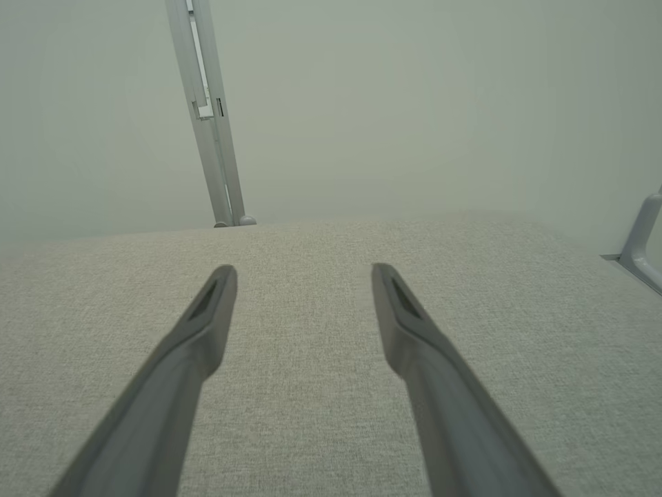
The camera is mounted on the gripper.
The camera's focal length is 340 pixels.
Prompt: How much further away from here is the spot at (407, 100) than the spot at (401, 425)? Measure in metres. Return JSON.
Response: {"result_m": 0.435}

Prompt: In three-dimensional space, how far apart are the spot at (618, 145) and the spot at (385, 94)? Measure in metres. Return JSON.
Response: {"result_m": 0.519}

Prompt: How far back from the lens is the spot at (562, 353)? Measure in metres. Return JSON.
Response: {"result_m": 0.269}

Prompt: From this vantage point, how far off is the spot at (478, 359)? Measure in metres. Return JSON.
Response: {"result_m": 0.261}

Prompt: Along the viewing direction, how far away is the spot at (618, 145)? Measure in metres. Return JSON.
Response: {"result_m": 0.758}

